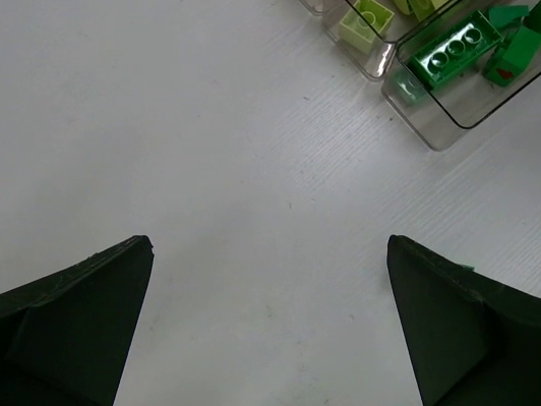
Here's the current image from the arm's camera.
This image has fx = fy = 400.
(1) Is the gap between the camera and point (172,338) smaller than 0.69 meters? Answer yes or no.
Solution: Yes.
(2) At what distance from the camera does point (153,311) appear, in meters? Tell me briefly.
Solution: Point (153,311) lies at roughly 0.324 meters from the camera.
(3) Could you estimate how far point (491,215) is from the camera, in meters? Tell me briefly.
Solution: Point (491,215) lies at roughly 0.310 meters from the camera.
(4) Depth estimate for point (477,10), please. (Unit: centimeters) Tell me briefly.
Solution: The depth of point (477,10) is 30.3 centimeters.
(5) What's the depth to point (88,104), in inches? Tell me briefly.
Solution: Seen from the camera, point (88,104) lies at a depth of 14.0 inches.
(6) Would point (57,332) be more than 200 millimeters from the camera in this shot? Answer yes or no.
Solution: No.
